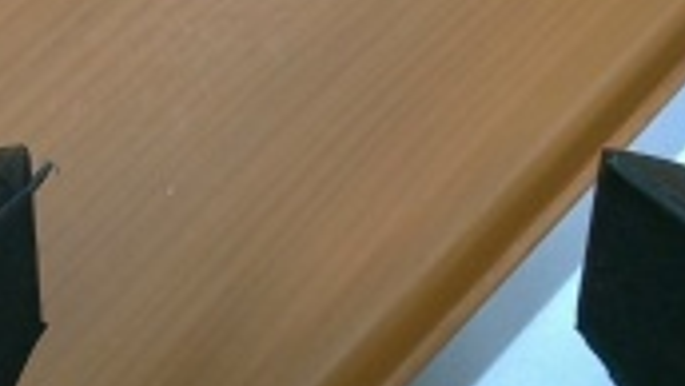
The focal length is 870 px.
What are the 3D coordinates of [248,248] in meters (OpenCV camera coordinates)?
(-0.015, 0.009, 0.138)

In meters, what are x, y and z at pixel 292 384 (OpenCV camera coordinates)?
(-0.008, 0.029, 0.132)

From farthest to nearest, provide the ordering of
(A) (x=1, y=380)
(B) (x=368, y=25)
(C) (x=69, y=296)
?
(B) (x=368, y=25) > (C) (x=69, y=296) > (A) (x=1, y=380)

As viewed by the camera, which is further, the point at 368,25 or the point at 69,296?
the point at 368,25

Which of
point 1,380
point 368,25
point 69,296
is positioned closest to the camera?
point 1,380

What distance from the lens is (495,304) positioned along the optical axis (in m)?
0.142

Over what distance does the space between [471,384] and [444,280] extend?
0.016m

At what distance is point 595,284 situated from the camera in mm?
102

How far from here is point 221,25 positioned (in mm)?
150

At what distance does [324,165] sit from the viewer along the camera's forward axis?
0.144 m

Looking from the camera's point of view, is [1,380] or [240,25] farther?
[240,25]

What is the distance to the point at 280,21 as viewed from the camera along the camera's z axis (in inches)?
5.99

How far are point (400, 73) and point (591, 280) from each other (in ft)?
0.198

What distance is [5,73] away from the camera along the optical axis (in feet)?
0.467

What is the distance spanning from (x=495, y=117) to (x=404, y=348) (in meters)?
0.045

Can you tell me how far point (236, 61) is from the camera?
5.85 inches

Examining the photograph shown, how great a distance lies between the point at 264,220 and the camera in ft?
0.458

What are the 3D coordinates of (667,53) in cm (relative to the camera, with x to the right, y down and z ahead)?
(5.5, -2.4, 15.7)

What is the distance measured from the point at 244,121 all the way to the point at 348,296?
0.112 ft

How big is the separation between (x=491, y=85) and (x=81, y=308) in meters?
0.078

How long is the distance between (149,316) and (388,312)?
0.122 feet

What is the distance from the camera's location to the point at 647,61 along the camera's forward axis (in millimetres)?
157

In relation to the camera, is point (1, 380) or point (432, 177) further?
point (432, 177)
